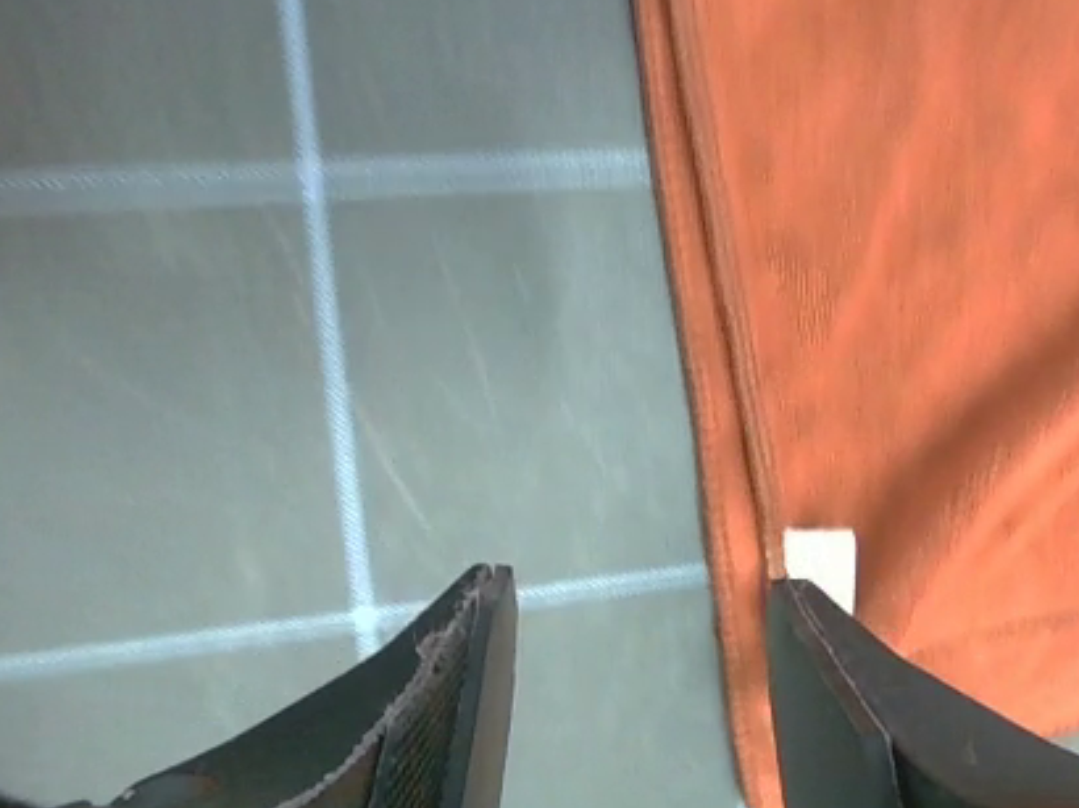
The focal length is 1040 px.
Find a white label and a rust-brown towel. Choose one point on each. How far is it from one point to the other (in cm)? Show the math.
White label: pixel (822, 556), depth ≈ 27.5 cm
Rust-brown towel: pixel (1077, 153), depth ≈ 26.9 cm
Offset in the image plane ≈ 12.5 cm
Depth offset = 27.5 - 26.9 = 0.6 cm
Total distance = √(offset in the image plane² + depth offset²) = √(12.5² + 0.6²) = 12.5 cm
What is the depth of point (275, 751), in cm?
8.3
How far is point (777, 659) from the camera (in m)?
0.135
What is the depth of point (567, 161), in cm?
23.5
